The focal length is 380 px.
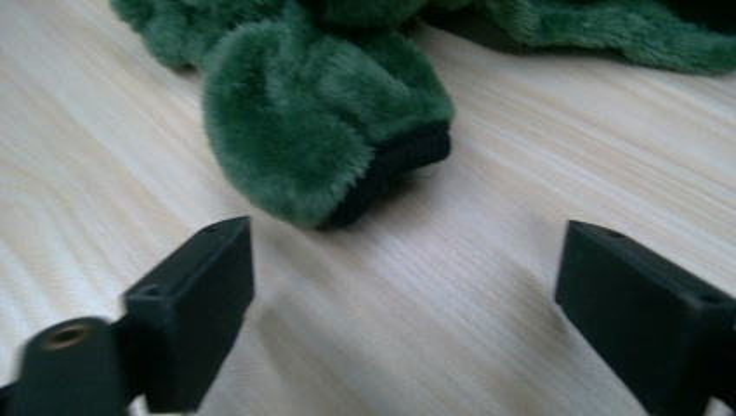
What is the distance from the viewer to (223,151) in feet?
0.340

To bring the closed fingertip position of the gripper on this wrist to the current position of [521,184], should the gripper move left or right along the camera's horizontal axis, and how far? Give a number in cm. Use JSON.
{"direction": "right", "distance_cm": 4.1}

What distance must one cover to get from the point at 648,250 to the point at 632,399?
47mm

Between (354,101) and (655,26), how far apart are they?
0.125 metres

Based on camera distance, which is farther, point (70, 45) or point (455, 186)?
point (70, 45)

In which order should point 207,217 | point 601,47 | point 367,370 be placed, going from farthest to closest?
point 601,47 → point 207,217 → point 367,370

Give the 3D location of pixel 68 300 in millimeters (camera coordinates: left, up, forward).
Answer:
(85, -27, 107)

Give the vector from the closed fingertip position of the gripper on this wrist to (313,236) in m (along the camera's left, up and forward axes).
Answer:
(0.025, -0.002, 0.003)

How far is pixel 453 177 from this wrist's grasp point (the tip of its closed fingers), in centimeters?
2.8

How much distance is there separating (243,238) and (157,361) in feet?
0.099

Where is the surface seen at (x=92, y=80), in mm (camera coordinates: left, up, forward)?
(109, 51, 148)

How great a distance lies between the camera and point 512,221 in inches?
4.60

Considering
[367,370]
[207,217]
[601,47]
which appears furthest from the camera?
[601,47]

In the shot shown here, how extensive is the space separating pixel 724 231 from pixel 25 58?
26.3 centimetres

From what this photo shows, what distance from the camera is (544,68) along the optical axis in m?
0.147

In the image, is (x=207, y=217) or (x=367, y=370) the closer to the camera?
(x=367, y=370)

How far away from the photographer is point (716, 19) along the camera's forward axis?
0.148 meters

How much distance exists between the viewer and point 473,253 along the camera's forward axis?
0.368 feet

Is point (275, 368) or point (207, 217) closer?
point (275, 368)

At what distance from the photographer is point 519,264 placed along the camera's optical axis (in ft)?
0.362

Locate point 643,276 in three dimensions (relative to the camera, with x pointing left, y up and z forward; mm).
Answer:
(-47, -12, 64)

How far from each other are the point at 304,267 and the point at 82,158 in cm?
9.0

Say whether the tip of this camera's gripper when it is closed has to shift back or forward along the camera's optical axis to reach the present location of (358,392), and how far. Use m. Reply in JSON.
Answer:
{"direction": "back", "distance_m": 0.017}

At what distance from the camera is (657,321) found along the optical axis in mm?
61

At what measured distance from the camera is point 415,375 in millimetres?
97

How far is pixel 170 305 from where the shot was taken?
5.6cm

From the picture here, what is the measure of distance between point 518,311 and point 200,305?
8.2 cm
